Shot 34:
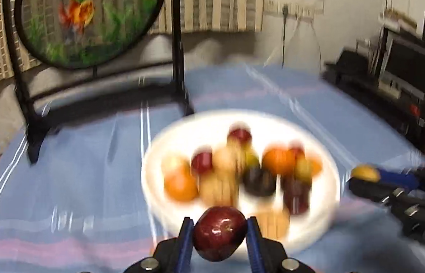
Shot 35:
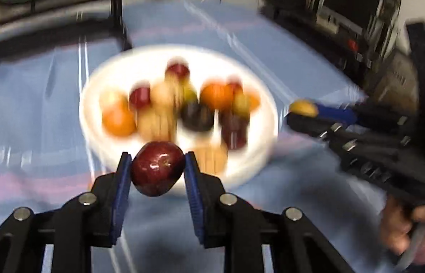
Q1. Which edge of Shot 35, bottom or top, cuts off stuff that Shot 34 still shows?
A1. Top.

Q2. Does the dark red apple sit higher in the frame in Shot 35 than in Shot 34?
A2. Yes.

